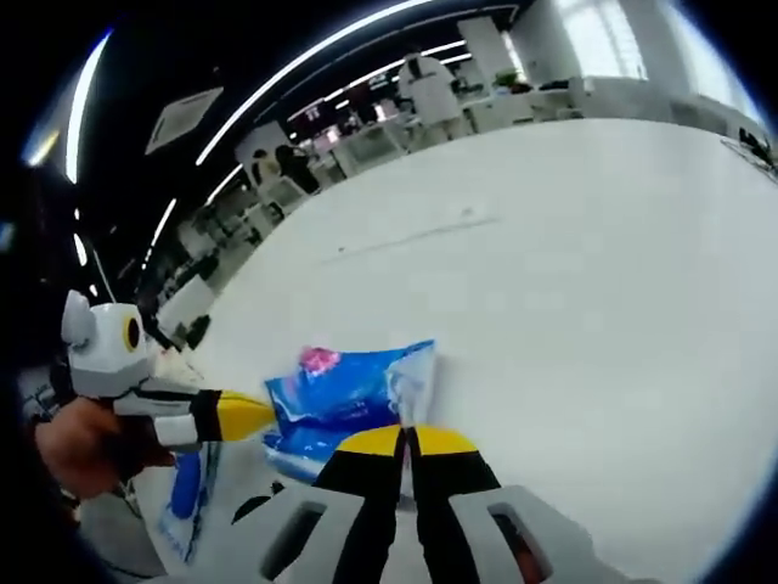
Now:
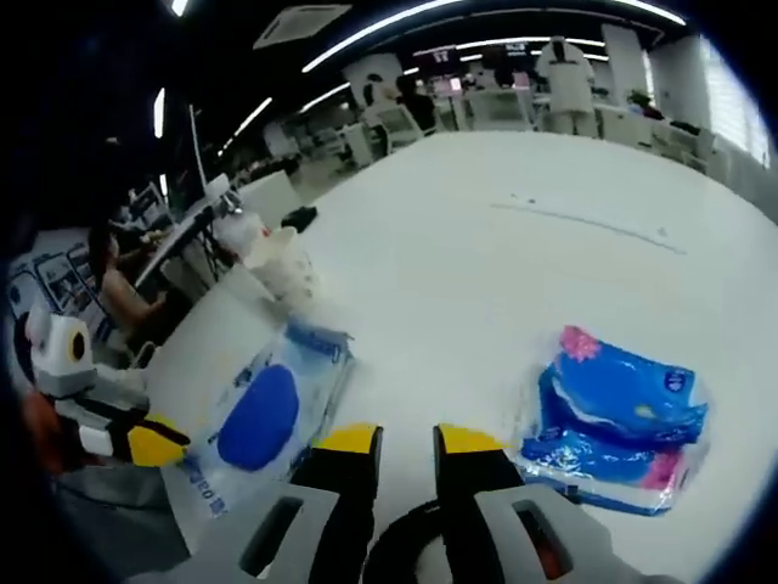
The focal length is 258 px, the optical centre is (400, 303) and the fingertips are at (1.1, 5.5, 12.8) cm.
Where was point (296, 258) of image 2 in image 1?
[178, 368]
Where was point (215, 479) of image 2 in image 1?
[173, 530]
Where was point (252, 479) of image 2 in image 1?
[188, 523]
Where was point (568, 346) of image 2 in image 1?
[308, 364]
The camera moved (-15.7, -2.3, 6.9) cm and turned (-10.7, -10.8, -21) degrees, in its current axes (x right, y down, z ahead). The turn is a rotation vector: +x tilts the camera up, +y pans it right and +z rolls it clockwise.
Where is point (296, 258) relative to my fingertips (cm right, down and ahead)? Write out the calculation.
Same point in image 1: (178, 368)
Lens distortion: too large to triangulate
Depth ≈ 24.1 cm
Right of the camera ≈ -10.5 cm
Down from the camera ≈ -4.5 cm
Offset = (right, down, depth) − fingertips = (-10.5, -4.5, 24.1) − (1.1, 5.5, 12.8) = (-11.6, -10.0, 11.3) cm
Would closing now pinch that exact spot? no
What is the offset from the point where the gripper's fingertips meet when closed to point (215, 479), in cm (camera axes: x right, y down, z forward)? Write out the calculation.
Same point in image 1: (173, 530)
Lens distortion: too large to triangulate
Depth ≈ 14.1 cm
Right of the camera ≈ -16.2 cm
Down from the camera ≈ 15.5 cm
Offset = (right, down, depth) − fingertips = (-16.2, 15.5, 14.1) − (1.1, 5.5, 12.8) = (-17.3, 10.0, 1.3) cm
Would closing now pinch that exact spot? no
